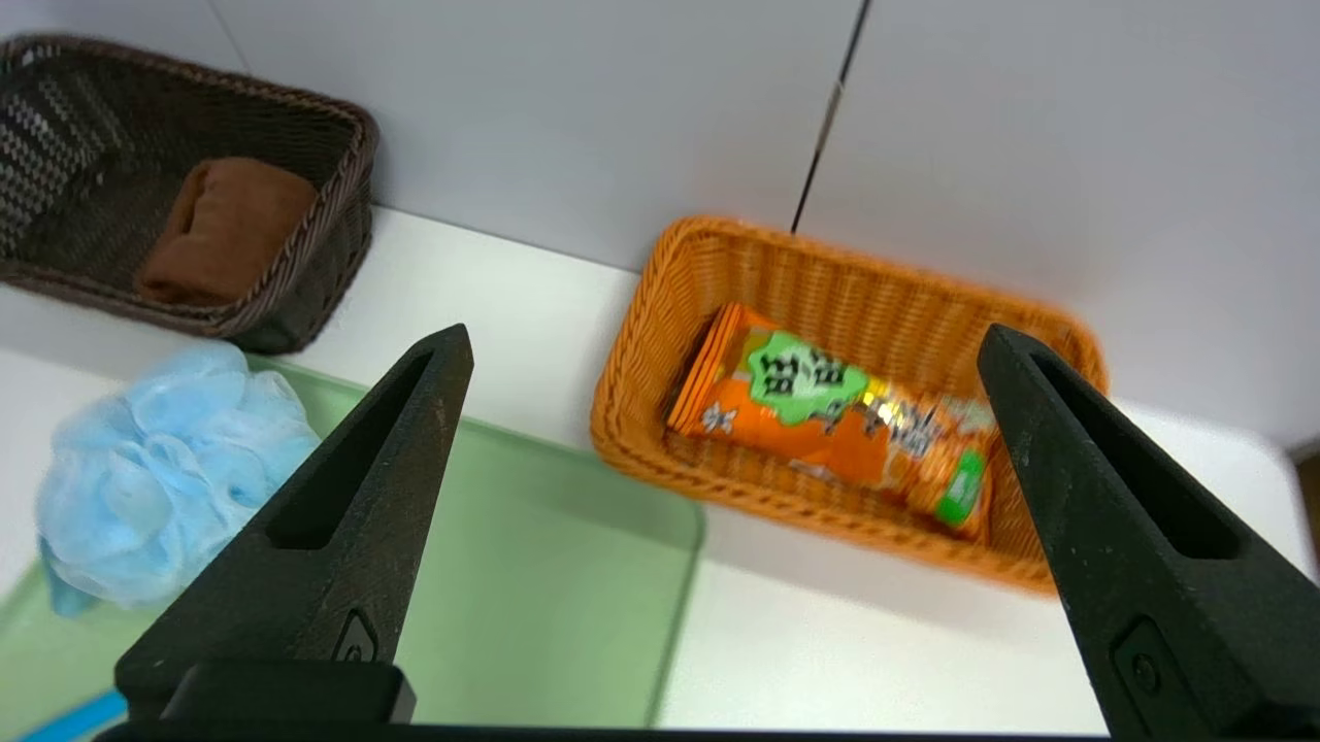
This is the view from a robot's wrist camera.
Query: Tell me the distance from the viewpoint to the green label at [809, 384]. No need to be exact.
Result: 0.42 metres
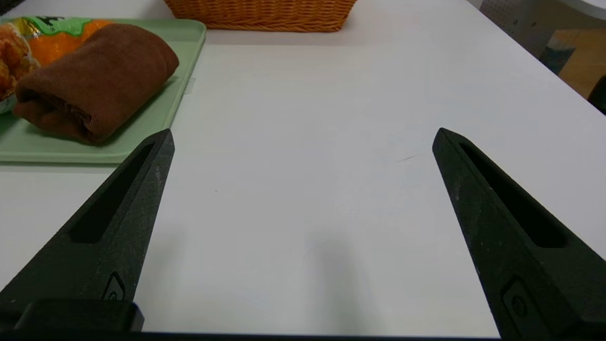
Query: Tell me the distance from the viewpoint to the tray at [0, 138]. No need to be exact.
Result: 0.28 metres
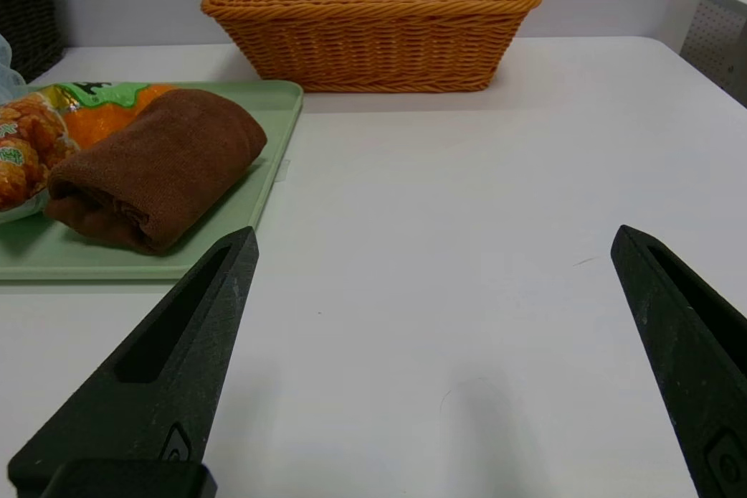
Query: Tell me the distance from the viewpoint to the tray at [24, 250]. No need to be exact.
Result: 0.29 metres
